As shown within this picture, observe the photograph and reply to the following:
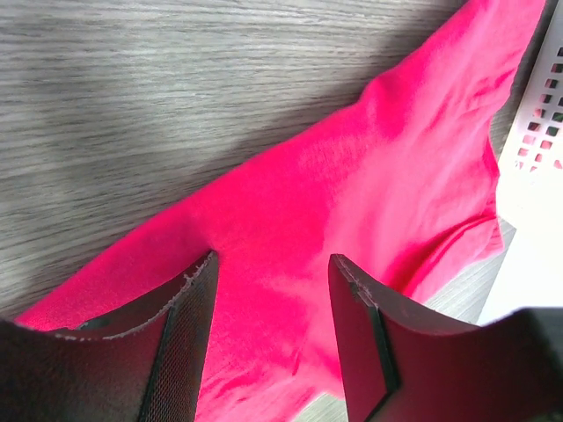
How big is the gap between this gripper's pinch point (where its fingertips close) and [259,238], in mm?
10

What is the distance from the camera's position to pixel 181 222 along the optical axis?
5.10 inches

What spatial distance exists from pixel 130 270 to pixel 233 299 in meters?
0.051

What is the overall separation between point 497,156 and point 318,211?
20.0cm

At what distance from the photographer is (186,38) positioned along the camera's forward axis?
107 millimetres

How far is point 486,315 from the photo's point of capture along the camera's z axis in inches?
20.07

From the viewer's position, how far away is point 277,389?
0.209 meters

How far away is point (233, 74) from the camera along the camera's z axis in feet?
0.399

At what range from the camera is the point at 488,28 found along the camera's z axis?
17.6 cm

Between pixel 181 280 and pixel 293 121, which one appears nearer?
pixel 181 280

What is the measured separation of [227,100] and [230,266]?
69 mm

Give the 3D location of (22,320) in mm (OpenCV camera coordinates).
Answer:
(-83, 35, 110)

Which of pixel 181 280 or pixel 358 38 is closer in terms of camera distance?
pixel 181 280

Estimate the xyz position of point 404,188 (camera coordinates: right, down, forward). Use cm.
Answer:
(7.0, -1.4, 19.7)

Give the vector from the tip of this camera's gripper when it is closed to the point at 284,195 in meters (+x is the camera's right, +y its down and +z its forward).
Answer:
(0.004, -0.026, 0.000)

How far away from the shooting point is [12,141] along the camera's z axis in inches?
3.60

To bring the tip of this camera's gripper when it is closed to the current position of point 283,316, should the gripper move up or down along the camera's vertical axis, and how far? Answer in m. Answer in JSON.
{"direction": "down", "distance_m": 0.037}

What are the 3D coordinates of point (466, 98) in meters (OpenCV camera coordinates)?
(0.105, -0.065, 0.194)

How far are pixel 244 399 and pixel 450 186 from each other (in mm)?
184

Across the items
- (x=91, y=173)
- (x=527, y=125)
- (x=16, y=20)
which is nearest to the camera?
(x=16, y=20)

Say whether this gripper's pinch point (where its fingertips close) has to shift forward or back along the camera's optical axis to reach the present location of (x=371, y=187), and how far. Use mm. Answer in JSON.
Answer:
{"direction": "forward", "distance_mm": 28}

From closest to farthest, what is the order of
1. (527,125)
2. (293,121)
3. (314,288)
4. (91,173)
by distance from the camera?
(91,173)
(293,121)
(314,288)
(527,125)

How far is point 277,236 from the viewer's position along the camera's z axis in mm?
157

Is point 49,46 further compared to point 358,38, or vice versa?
point 358,38

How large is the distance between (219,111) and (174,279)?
61 millimetres

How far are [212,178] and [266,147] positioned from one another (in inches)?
1.05

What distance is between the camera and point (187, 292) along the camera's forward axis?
0.315ft
